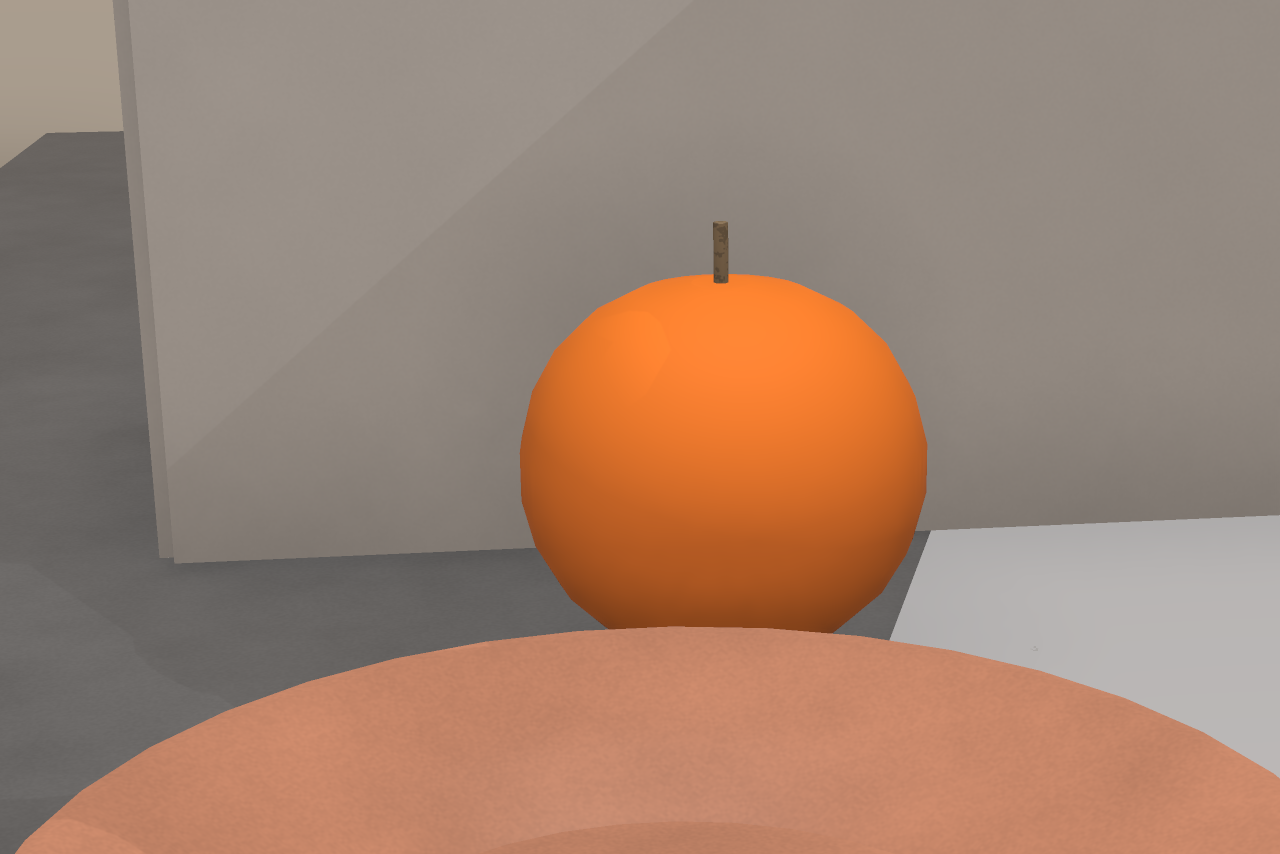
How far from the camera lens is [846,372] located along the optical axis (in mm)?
366

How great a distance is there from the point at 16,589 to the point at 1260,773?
9.53 inches

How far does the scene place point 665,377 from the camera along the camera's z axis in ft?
1.184

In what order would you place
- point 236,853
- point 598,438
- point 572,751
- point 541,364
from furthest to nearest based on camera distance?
1. point 541,364
2. point 598,438
3. point 572,751
4. point 236,853

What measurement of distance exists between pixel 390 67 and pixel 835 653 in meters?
0.145

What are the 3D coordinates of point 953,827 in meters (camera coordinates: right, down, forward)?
(0.043, 0.055, 0.313)

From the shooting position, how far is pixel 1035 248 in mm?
437

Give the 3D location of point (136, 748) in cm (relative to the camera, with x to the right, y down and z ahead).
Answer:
(-8.1, 5.1, 36.4)

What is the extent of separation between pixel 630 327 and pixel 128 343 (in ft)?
0.913

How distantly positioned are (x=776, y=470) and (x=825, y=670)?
0.110 ft

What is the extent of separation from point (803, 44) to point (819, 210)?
0.032 metres

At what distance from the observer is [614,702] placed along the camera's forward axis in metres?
0.340

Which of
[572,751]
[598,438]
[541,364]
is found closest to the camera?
[572,751]

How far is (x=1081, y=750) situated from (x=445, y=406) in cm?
16.3

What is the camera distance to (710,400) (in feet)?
1.173

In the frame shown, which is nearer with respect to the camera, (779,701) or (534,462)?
(779,701)

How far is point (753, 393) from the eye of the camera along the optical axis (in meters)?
0.358

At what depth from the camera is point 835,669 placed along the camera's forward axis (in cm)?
34.3

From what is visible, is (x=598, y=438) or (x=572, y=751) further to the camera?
(x=598, y=438)

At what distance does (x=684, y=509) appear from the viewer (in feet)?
1.172

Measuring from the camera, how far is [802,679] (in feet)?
1.122

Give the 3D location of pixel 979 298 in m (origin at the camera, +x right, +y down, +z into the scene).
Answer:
(0.066, -0.025, 0.439)

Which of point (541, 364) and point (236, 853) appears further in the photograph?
point (541, 364)
